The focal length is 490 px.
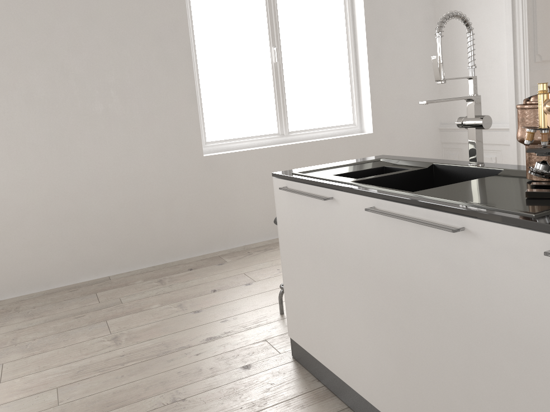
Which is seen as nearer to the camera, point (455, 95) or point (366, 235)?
point (366, 235)

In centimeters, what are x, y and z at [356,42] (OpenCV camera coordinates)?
(81, -162, 478)

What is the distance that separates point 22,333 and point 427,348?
2480 millimetres

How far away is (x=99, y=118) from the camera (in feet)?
12.2

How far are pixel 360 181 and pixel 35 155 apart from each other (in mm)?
2676

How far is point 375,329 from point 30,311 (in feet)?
8.32

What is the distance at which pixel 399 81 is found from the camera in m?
4.88

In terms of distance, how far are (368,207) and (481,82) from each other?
3.64 m

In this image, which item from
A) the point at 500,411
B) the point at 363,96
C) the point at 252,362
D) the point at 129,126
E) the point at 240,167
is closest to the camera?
the point at 500,411

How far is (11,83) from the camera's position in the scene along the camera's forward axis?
11.2 ft

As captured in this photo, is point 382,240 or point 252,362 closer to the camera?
point 382,240

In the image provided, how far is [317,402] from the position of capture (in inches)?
80.2

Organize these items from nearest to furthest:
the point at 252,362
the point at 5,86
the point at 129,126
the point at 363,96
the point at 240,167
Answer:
the point at 252,362, the point at 5,86, the point at 129,126, the point at 240,167, the point at 363,96

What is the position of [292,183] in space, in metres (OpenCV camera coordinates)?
(0.07, -0.09, 2.07)

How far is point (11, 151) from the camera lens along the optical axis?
11.4 feet

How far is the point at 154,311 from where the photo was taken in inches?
122

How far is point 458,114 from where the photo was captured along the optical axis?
4960mm

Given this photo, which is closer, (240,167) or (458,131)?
(240,167)

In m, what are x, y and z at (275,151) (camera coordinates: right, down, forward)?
(0.00, -0.49, 4.39)

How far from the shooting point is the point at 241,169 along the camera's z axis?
428 cm

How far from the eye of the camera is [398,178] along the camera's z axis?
1.95 m

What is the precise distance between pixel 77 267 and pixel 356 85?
3.04 m

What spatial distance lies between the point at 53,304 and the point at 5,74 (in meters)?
1.63
